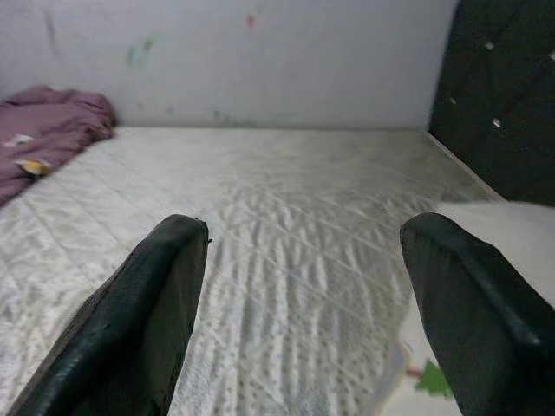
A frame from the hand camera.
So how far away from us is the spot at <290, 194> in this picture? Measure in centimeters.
94.5 centimeters
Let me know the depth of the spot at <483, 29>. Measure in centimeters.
103.0 centimeters
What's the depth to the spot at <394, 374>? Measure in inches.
15.2 inches
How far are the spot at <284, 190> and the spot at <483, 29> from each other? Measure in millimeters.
748 millimeters
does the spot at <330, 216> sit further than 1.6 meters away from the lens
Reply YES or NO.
NO
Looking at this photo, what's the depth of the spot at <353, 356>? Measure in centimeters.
52.5 centimeters
